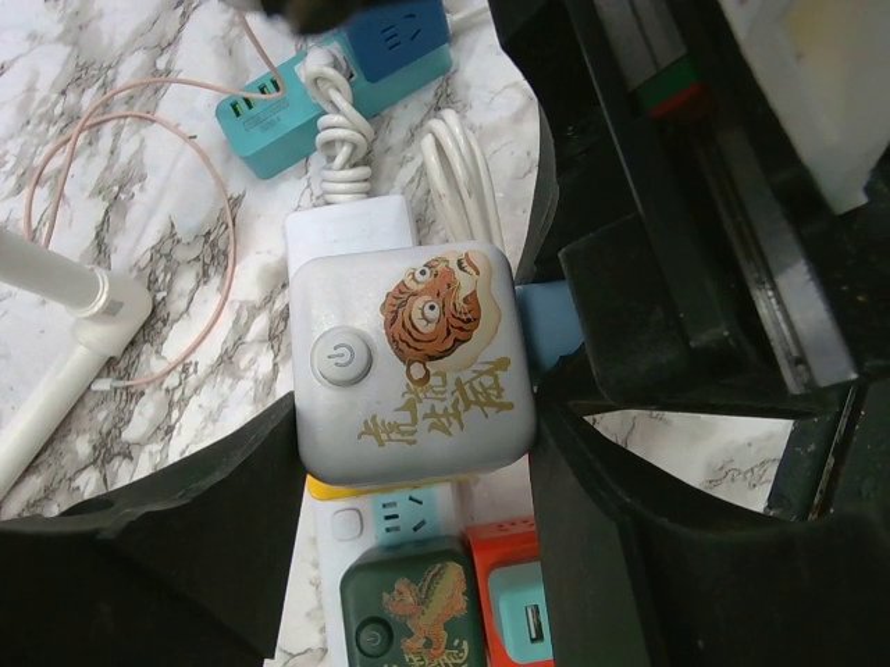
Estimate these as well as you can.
1. Does the end effector need a leftward or rightward shift to align with the teal power strip at pixel (273, 132)? Tell me briefly.
Left!
2. if the hand moves 6 inches straight ahead, does it still fall short of the teal power strip at pixel (273, 132)
Yes.
